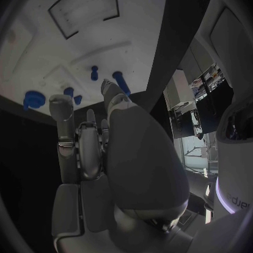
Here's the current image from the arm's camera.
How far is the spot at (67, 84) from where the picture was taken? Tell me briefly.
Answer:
In this image, the depth of the spot at (67, 84) is roughly 14.2cm.
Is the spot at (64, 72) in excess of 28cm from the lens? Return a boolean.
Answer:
false
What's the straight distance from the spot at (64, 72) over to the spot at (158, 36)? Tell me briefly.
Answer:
The straight-line distance between the spot at (64, 72) and the spot at (158, 36) is 17.7cm.
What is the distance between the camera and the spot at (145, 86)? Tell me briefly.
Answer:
The estimated depth of the spot at (145, 86) from the camera is 24.3cm.
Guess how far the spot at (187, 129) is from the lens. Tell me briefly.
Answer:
The spot at (187, 129) is at a depth of 133.3cm.
